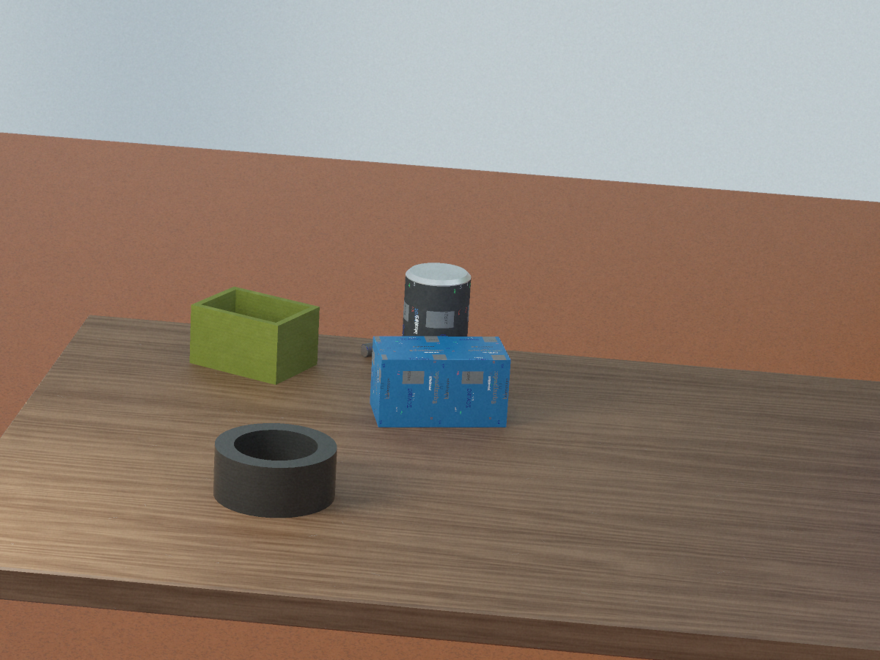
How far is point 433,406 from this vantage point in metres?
2.545

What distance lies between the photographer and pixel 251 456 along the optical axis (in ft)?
7.844

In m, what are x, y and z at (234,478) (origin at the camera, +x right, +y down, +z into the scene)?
(-0.183, 0.132, 2.318)

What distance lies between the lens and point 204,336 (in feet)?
8.769

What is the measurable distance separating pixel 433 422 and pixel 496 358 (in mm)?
88

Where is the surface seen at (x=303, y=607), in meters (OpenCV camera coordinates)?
(-0.113, 0.231, 2.170)

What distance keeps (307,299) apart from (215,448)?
3611 mm

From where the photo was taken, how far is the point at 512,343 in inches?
225.70

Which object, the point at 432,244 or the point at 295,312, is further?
the point at 432,244

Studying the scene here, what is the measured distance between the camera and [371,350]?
273.2 centimetres

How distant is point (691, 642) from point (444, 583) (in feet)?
0.707

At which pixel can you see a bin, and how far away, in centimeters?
(254, 335), 264.1 centimeters

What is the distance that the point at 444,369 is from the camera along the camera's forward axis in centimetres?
253.5

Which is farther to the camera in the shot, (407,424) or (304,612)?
(407,424)

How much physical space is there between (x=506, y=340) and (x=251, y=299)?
10.003ft

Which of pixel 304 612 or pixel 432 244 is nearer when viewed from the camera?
pixel 304 612

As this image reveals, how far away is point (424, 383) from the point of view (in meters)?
2.536

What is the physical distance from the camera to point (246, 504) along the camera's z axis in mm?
2319
